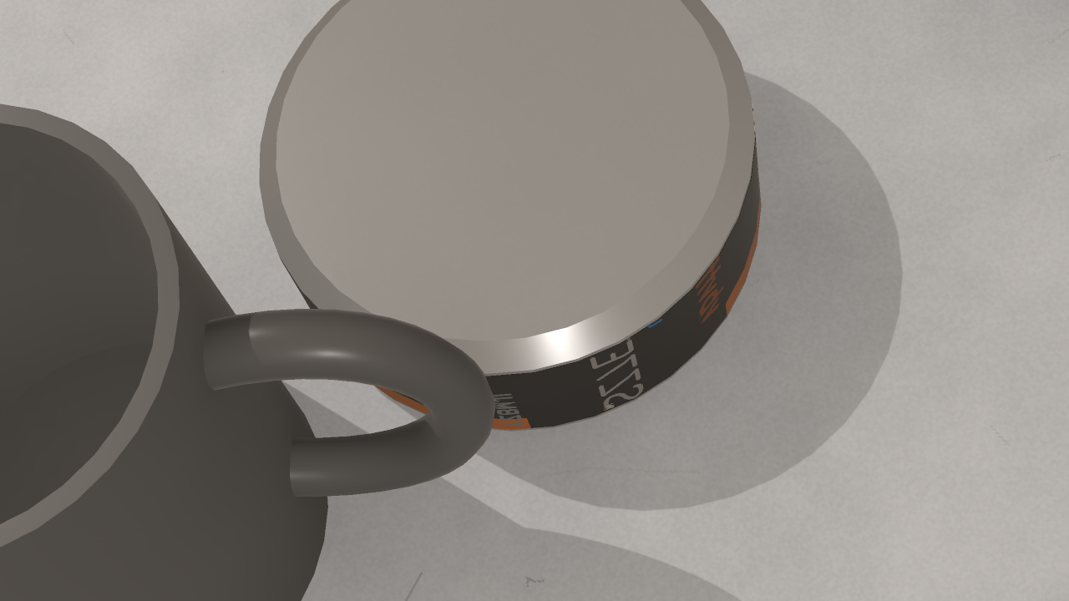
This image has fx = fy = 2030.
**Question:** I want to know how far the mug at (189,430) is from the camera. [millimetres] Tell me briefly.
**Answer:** Somewhere near 284 mm.

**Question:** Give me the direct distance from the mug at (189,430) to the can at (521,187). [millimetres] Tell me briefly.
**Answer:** About 78 mm, straight-line.

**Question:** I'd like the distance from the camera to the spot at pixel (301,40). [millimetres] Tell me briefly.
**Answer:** Depth: 395 mm.

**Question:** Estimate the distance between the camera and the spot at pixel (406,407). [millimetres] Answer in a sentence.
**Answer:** I'd say 360 mm.

